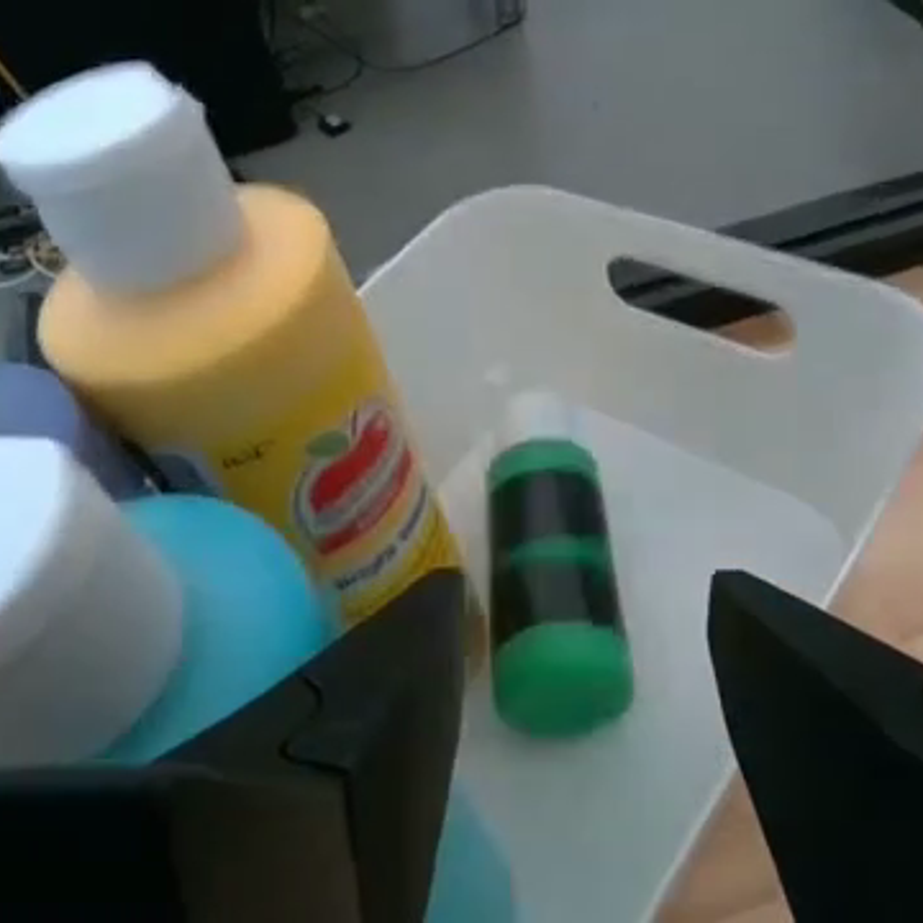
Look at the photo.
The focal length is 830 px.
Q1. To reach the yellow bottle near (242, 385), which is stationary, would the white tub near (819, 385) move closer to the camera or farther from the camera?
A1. closer

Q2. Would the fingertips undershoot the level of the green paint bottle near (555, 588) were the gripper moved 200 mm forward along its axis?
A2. No

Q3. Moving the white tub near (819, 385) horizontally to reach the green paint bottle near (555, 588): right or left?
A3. left

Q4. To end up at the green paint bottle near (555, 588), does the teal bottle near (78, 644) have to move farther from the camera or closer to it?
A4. farther

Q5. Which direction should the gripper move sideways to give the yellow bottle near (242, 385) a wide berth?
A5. right

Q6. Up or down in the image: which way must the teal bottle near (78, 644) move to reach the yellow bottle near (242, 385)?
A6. up

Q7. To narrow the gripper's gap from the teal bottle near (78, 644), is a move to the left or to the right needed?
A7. left

